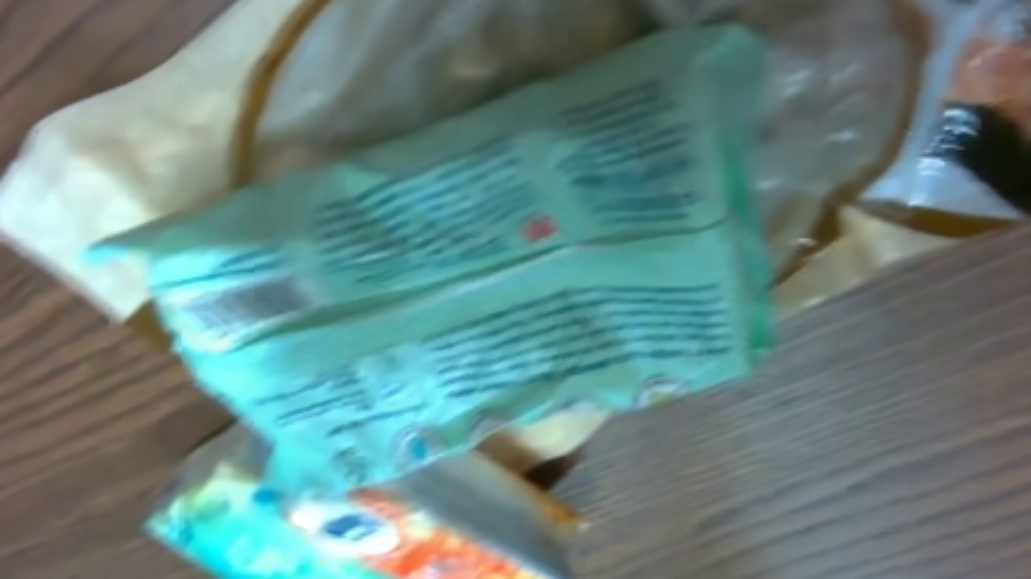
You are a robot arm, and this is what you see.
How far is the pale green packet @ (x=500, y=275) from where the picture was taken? 138 millimeters
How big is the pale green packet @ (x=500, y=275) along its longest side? 112 millimeters
